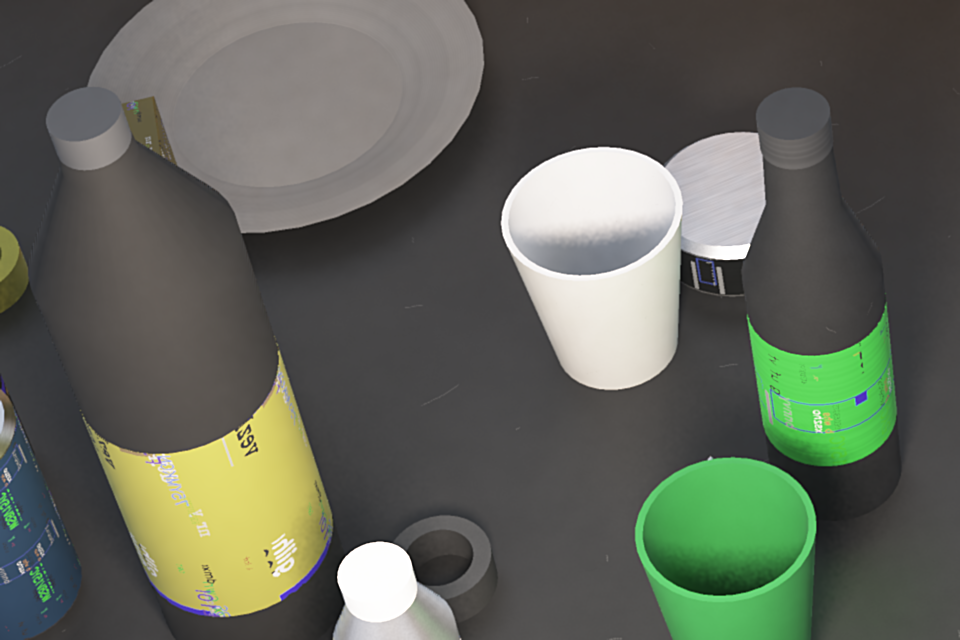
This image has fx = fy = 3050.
The cup at (594, 236) lies at roughly 1.47 metres from the camera.
Measured from the camera, the bottle at (819, 320) is 1.28 metres away.
Looking at the surface at (237, 472) and the plate at (300, 95), the one further back is the plate at (300, 95).
Between the surface at (622, 77) and the surface at (766, 426), the one more in the foreground is the surface at (766, 426).
The distance between the lens and the surface at (353, 314) is 1.52 metres.
Relative to the camera, the surface at (725, 565) sits at a depth of 1.32 metres.
The direct distance between the cup at (594, 236) and the plate at (300, 95) works out to 0.23 metres.
